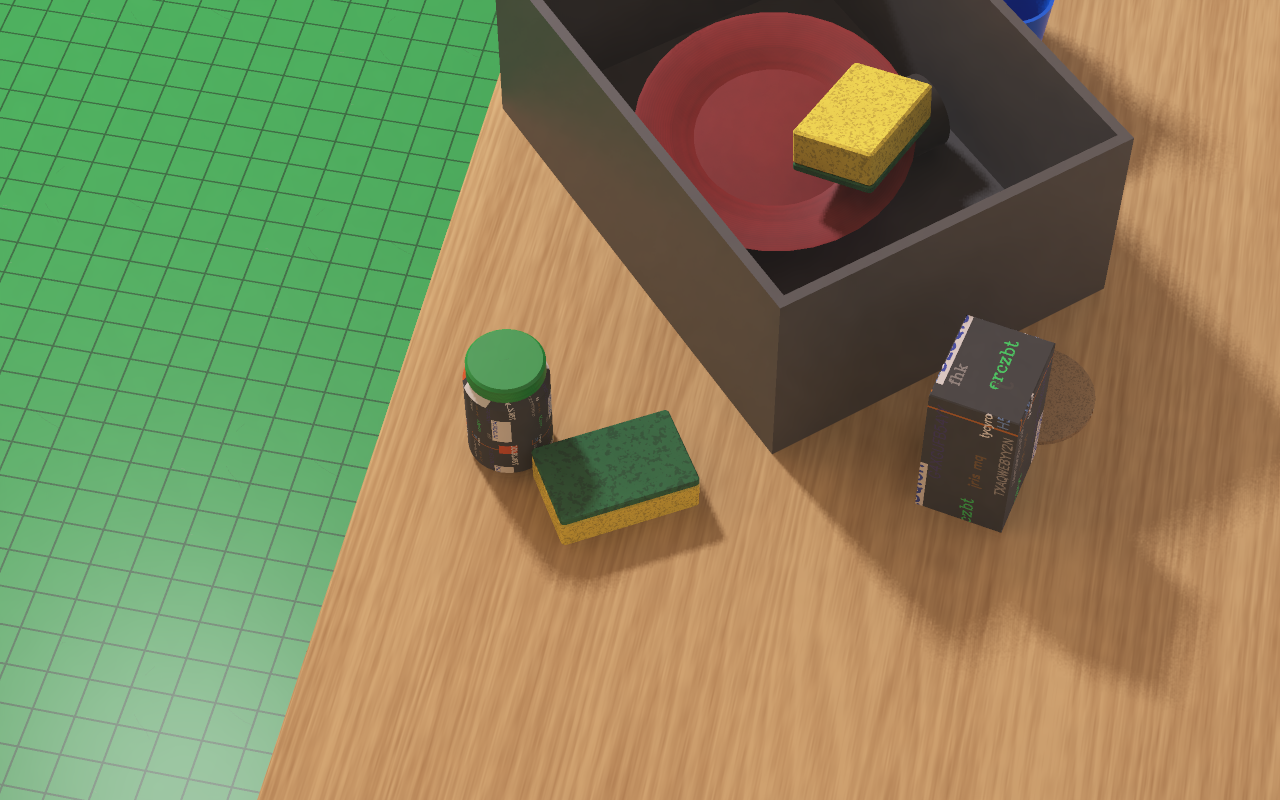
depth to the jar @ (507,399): 2.0m
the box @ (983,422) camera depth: 1.9m
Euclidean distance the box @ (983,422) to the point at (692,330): 0.3m
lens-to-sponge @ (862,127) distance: 2.1m
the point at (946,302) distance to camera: 2.0m
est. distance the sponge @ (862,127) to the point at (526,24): 0.3m
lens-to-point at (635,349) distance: 2.1m
